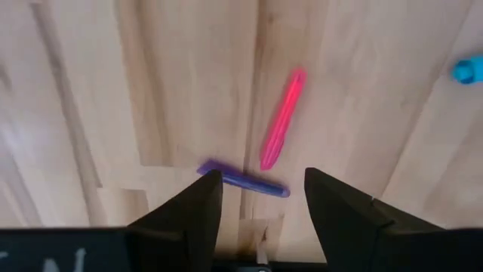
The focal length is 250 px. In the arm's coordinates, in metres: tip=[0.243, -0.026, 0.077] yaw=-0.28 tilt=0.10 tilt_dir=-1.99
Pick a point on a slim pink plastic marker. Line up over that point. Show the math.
Slim pink plastic marker: at (275, 136)
Where the gripper would land: (258, 111)
Error right in the image ≈ 0.015 m
Error up in the image ≈ -0.022 m
Image right, in the arm's axes = (cos(yaw), sin(yaw)) = (cos(-0.28), sin(-0.28)) = (0.961, -0.276)
Image up, in the arm's axes = (-sin(yaw), cos(yaw)) = (0.276, 0.961)
Move = error right × image right + error up × image up = 0.015 × (0.961, -0.276) + (-0.022) × (0.276, 0.961) = (0.008, -0.025) m
Target = tip + move = (0.243, -0.026) + (0.008, -0.025) = (0.251, -0.051) m
Distance to move = √(0.008² + (-0.025)²) = 0.026 m
Lined up to begin with (within 0.02 m)? 0.026 ≥ 0.02, so no
